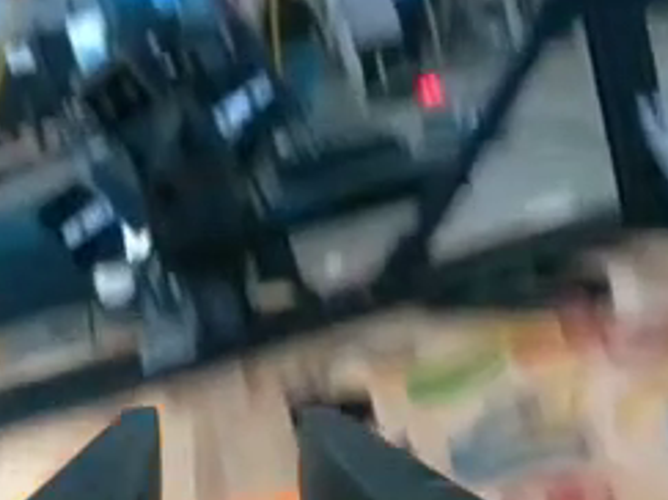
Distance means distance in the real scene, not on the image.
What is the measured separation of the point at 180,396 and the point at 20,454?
0.439ft

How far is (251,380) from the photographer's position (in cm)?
68.4

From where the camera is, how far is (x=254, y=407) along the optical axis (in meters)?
0.638

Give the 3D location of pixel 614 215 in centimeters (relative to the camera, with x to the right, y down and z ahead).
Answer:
(23.0, -2.7, 81.8)

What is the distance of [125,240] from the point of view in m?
0.748

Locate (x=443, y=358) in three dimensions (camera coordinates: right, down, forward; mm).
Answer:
(72, 76, 643)

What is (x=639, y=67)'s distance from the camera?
2.498 feet

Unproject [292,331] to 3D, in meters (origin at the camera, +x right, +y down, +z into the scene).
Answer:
(-0.037, 0.069, 0.755)

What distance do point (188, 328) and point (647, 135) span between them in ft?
1.320

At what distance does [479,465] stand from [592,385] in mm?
101

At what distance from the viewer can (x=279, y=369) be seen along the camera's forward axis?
0.690 metres

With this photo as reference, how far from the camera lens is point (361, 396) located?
0.617 metres

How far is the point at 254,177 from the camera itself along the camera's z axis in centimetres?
75.4

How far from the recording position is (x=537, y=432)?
52.7 centimetres

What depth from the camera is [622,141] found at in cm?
78.1

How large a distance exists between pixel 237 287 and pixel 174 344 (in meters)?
0.077

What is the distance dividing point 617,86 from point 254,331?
348 mm
